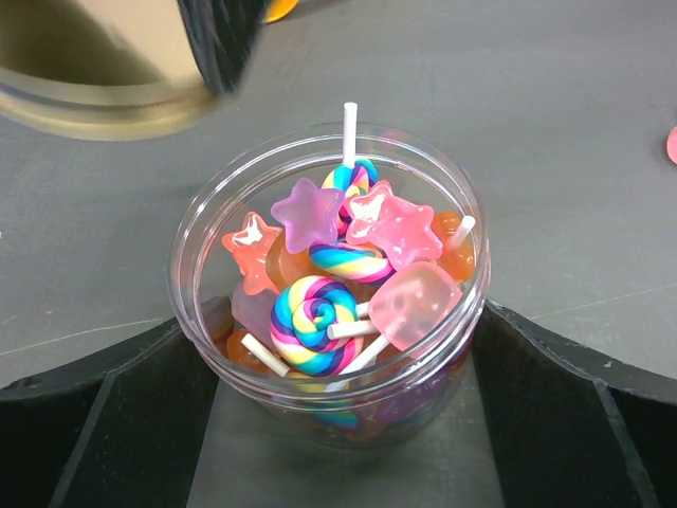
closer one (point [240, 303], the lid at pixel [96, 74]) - The lid at pixel [96, 74].
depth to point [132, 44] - 11.2 cm.
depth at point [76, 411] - 7.1 cm.
